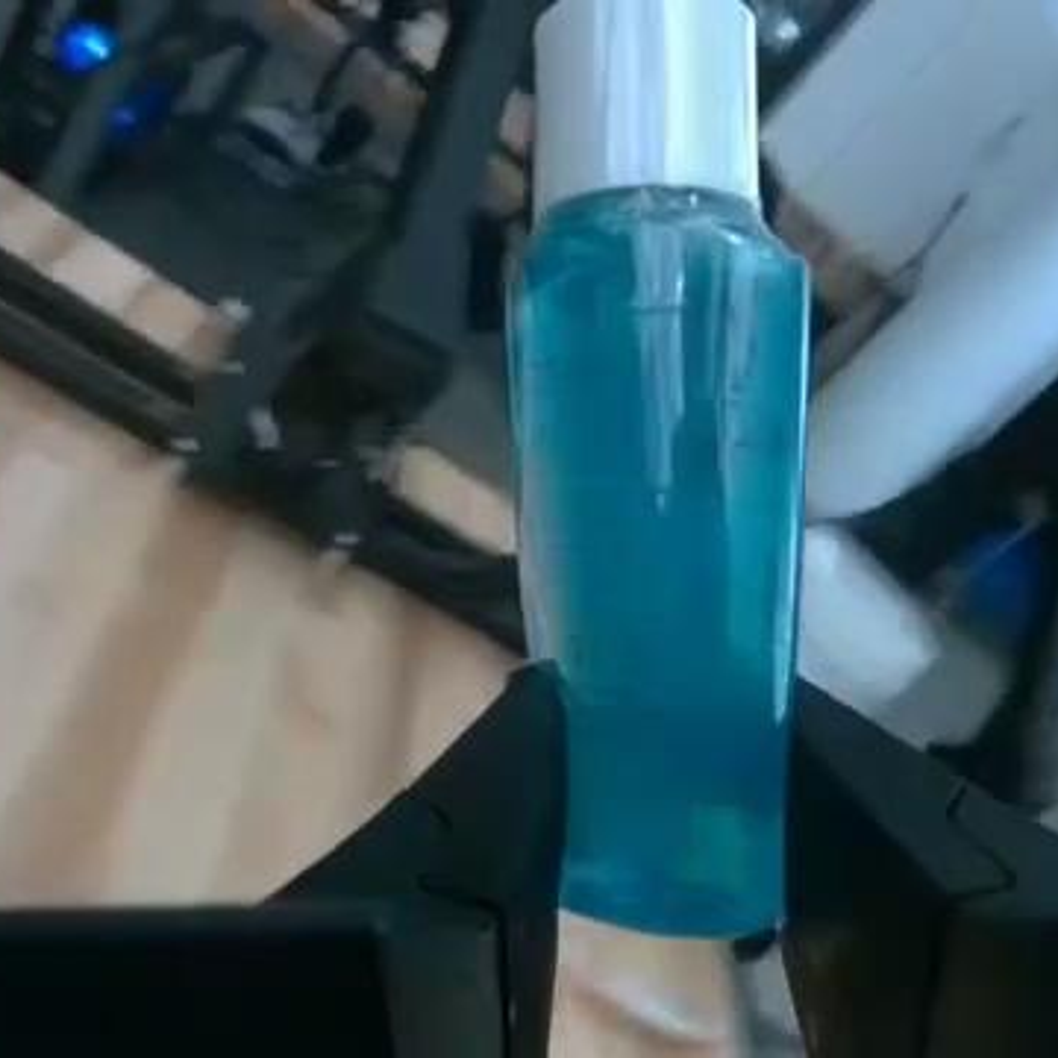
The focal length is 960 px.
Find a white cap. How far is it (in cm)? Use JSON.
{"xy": [642, 72], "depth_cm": 9.1}
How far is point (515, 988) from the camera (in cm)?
6.7
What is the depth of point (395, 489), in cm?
66.1
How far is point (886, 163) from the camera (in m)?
4.226
